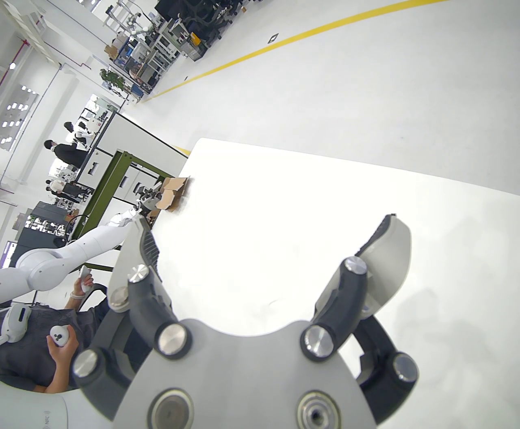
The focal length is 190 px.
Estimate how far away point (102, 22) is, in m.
3.577
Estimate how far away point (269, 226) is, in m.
0.416
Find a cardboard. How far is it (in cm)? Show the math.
Position in the image: (174, 187)
Edge pixels: (166, 210), (176, 177)
Span in the image = sqrt((176 - 166)^2 + (210 - 177)^2) = 34 px
Real span: about 12.5 cm
Distance from the camera = focal length * real span / span in the image = 190 * 12.5 / 34 = 69.9 cm
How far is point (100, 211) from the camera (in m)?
0.912
